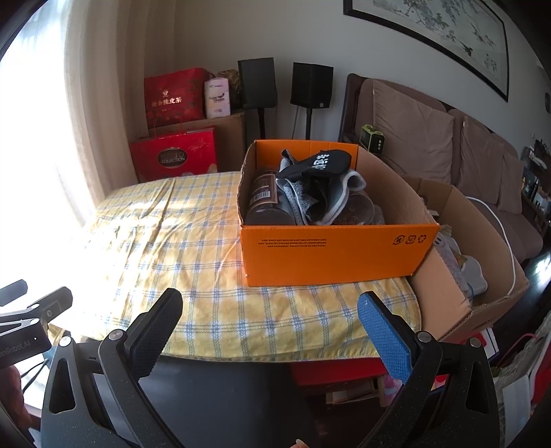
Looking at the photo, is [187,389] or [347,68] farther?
[347,68]

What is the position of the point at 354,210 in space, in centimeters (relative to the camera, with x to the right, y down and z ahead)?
(11.7, -3.3, 28.5)

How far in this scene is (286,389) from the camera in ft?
0.584

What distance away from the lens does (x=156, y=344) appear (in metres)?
0.071

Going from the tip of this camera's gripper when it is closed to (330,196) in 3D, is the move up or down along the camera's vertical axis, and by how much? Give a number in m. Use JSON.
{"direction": "up", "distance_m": 0.083}

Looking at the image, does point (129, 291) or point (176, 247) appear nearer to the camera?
point (129, 291)

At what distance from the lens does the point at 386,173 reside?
334mm

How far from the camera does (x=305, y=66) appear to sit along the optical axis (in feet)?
2.214

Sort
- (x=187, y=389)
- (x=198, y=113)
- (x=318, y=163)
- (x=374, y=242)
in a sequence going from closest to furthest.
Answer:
(x=187, y=389)
(x=374, y=242)
(x=318, y=163)
(x=198, y=113)

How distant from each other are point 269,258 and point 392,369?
6.35 inches

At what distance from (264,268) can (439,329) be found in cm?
24.2

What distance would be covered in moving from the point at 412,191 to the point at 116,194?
0.588 meters

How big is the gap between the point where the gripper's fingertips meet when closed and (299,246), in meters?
0.080

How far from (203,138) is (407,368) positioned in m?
0.698

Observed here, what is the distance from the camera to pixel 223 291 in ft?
0.788

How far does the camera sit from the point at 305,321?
0.206 meters

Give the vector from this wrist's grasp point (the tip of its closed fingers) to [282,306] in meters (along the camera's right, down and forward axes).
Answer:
(0.011, 0.044, 0.094)

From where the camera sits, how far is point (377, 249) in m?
0.211

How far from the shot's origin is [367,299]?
9.5cm

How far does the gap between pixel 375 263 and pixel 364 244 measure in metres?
0.039

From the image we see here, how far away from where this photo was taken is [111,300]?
19.9cm

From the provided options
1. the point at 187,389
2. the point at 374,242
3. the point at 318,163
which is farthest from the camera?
the point at 318,163

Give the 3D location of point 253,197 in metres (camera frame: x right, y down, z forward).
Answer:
(-0.023, -0.046, 0.269)

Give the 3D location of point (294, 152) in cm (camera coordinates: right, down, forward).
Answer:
(4.6, -16.5, 41.3)

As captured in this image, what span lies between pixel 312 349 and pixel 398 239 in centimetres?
15.1

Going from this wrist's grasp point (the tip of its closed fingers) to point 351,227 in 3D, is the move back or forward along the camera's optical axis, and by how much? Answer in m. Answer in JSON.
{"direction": "forward", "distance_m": 0.061}

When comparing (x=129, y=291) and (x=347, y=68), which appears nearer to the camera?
(x=129, y=291)
